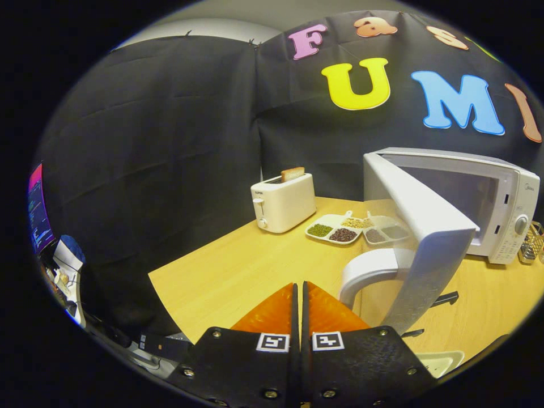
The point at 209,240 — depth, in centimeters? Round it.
88
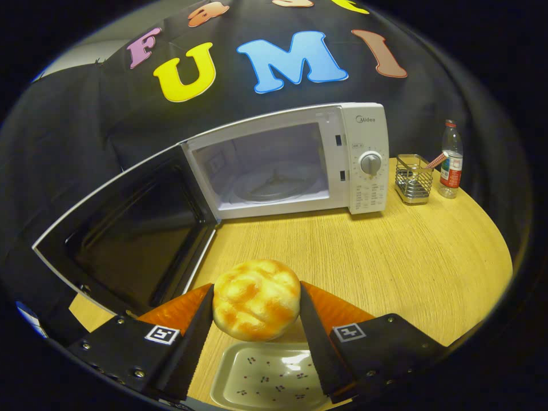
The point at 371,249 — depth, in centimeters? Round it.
28
